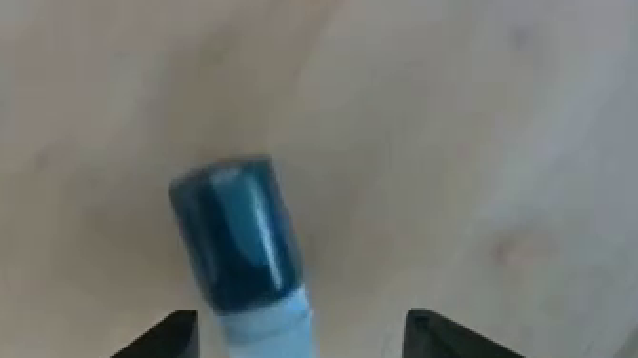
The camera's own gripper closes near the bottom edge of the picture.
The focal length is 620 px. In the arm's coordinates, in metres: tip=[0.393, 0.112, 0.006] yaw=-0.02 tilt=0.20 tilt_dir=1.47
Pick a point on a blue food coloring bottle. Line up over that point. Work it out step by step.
Blue food coloring bottle: at (244, 261)
Going straight down, the gripper lands at: (311, 331)
Offset right in the picture ≈ -0.012 m
Offset up in the picture ≈ 0.014 m
Picture right, in the arm's axes = (cos(yaw), sin(yaw)) = (cos(-0.02), sin(-0.02)) = (1.000, -0.020)
Picture up, in the arm's axes = (-sin(yaw), cos(yaw)) = (0.020, 1.000)
Move = offset right · picture right + offset up · picture up = -0.012 · (1.000, -0.020) + 0.014 · (0.020, 1.000) = (-0.012, 0.014) m
New position = tip + move = (0.393, 0.112) + (-0.012, 0.014) = (0.381, 0.126) m
Length of the move = √((-0.012)² + 0.014²) = 0.018 m
Lined up before moving (within 0.02 m)? 0.018 < 0.02, so yes
